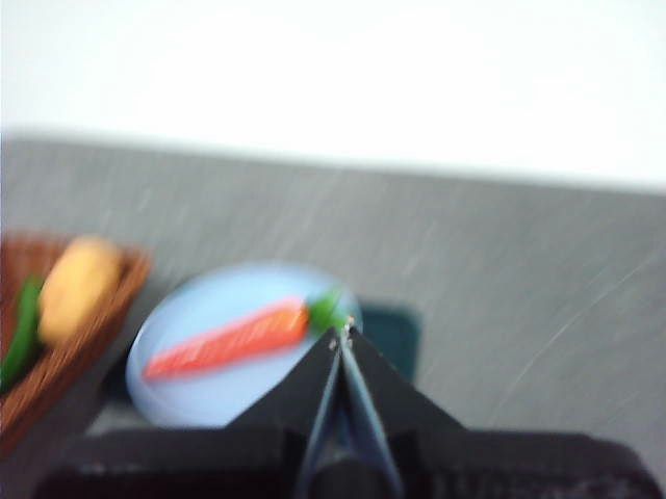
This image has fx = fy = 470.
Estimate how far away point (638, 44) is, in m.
0.64
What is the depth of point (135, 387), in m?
0.39
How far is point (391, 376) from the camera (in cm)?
9.8
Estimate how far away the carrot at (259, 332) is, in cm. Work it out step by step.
Actual size ≈ 17.4 cm
Endpoints: (143, 375), (334, 305)
Size in pixels = √((334 - 143)² + (375 - 305)²) = 203 px
Depth = focal length · actual size / size in pixels = 470 · 17.4 / 203 = 40.3 cm
